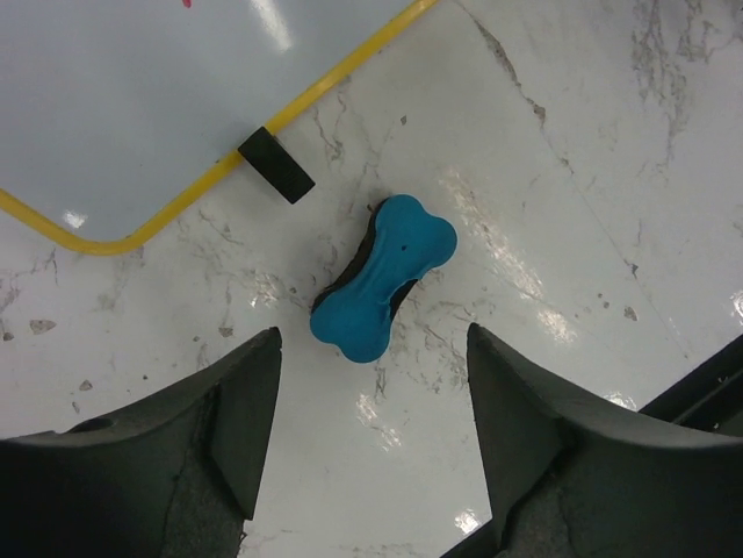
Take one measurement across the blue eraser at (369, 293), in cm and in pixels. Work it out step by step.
Real size ~ 6.9 cm
Opposite edges: (334, 344), (427, 212)
Size in pixels = sqrt((427 - 334)**2 + (344 - 212)**2) = 161 px
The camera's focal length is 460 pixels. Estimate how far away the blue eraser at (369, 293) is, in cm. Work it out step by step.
Depth = focal length * real size / size in pixels = 460 * 6.9 / 161 = 19.7 cm
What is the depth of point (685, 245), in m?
0.227
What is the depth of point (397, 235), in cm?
19.4
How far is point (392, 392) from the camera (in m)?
0.225
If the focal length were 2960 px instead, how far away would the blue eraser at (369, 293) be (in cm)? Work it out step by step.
Depth = focal length * real size / size in pixels = 2960 * 6.9 / 161 = 126.9 cm
